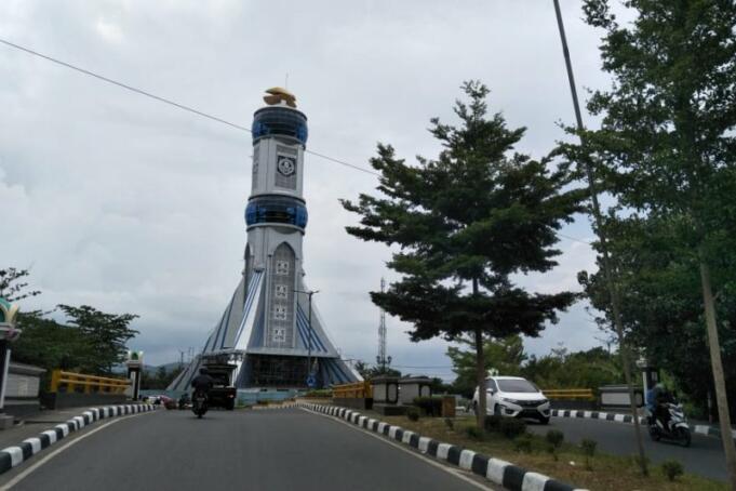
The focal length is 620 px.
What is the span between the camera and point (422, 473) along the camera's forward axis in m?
8.55

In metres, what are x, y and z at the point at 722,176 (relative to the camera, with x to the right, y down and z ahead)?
(3.58, -0.69, 6.29)

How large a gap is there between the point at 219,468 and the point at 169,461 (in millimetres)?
1004

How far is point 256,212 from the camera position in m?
79.9

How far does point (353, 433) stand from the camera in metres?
14.4

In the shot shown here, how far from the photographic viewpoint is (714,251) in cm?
616

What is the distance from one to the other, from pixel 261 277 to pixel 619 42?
7374cm

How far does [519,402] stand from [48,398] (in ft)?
44.0

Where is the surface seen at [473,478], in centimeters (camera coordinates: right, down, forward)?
(142, 312, 836)

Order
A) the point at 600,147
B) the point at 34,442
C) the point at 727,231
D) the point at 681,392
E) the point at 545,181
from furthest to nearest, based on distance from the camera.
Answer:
the point at 681,392, the point at 545,181, the point at 34,442, the point at 600,147, the point at 727,231

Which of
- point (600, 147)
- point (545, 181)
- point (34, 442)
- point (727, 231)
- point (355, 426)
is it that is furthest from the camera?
point (355, 426)

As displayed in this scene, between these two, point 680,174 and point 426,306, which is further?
point 426,306

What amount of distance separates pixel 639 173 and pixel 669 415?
854cm

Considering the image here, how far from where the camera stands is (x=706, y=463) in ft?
34.3

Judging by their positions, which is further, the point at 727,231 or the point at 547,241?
the point at 547,241

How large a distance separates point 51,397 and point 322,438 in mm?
9738

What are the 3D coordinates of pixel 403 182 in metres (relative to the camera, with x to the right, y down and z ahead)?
(0.76, -1.35, 13.33)

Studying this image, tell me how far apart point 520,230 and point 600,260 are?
16.6 meters

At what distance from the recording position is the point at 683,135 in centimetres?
671

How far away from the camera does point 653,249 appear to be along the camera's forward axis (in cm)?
713

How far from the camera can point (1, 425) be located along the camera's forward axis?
12.0 m

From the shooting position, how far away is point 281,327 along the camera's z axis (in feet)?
259

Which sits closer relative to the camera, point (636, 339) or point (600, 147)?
point (600, 147)
